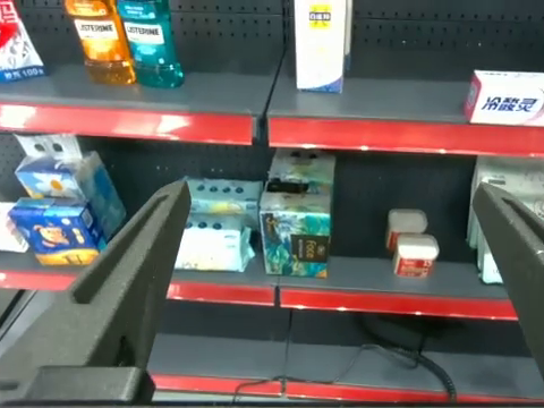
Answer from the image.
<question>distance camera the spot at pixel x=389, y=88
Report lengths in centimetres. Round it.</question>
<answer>57 cm</answer>
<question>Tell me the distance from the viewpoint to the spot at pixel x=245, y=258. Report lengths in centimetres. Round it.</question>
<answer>80 cm</answer>
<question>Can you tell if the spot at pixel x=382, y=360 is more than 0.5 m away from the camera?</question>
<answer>yes</answer>
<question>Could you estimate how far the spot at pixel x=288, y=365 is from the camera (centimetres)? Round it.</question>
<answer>100 cm</answer>
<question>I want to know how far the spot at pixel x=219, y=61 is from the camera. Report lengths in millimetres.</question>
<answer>668 mm</answer>
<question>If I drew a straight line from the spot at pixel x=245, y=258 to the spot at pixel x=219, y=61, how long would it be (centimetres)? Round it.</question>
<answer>39 cm</answer>
